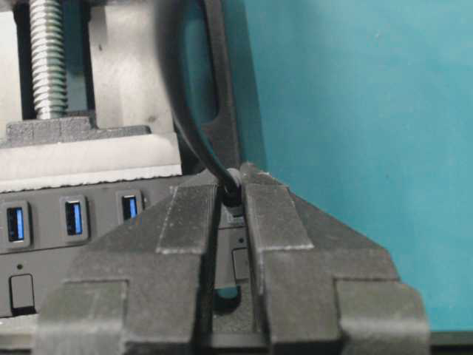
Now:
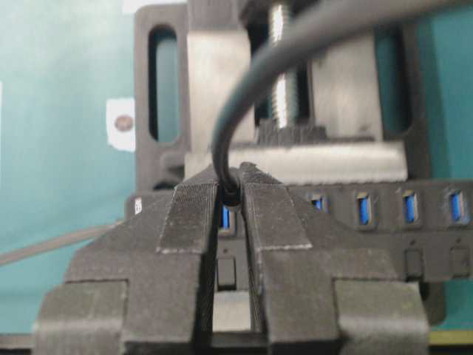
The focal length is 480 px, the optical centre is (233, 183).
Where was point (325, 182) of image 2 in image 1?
[86, 181]
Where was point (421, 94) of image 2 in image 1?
[227, 79]
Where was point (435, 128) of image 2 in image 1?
[248, 116]
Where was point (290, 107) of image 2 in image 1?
[52, 96]
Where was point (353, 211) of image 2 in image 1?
[118, 213]
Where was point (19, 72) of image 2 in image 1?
out of view
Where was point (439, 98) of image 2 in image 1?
[252, 84]
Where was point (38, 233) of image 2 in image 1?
out of view
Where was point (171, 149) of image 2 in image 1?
out of view
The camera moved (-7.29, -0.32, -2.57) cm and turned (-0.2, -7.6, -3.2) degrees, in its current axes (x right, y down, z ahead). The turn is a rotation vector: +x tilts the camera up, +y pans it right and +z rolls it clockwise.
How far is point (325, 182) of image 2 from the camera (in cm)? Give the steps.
Same point in image 1: (86, 181)
Lens distortion: small
Corrected for the turn = (86, 181) rotated by (0.2, 7.6, 3.2) degrees = (154, 173)
Disparity in x = 154 - 325 = -171 px
Pixels from centre = 154 - 233 = -79 px
Depth = (focal length · move right - pixels from centre · move ahead) / disparity = (480 · (-7.29) - (-79) · (-2.57)) / (-171) = (-3499.2 - 203.03) / (-171) = -3702.23 / (-171) = 21.7 cm
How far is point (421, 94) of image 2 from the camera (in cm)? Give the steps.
Same point in image 1: (227, 79)
Lens distortion: small
Corrected for the turn = (227, 79) rotated by (0.2, 7.6, 3.2) degrees = (297, 78)
Disparity in x = 297 - 421 = -124 px
Pixels from centre = 297 - 233 = 64 px
Depth = (focal length · move right - pixels from centre · move ahead) / disparity = (480 · (-7.29) - 64 · (-2.57)) / (-124) = (-3499.2 - (-164.48)) / (-124) = -3334.72 / (-124) = 26.9 cm
